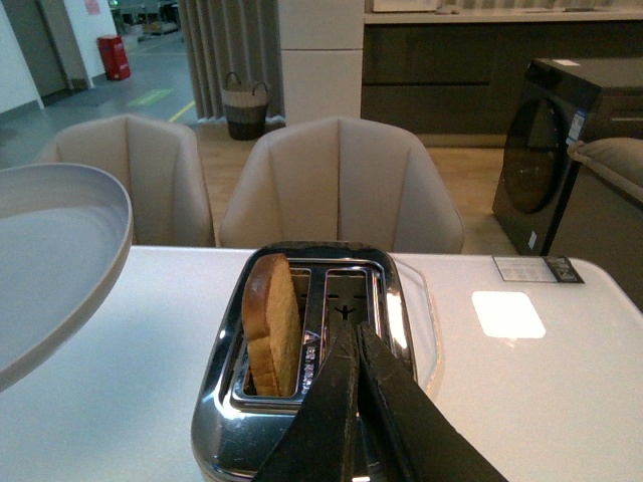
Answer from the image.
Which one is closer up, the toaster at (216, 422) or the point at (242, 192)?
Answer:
The toaster at (216, 422).
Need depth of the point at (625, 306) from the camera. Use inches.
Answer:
24.2 inches.
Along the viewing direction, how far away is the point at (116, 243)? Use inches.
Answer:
9.9 inches.
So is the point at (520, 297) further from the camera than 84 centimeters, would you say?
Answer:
No.
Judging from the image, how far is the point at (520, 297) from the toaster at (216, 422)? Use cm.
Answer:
54.1 centimeters.
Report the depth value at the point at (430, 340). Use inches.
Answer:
21.8 inches.
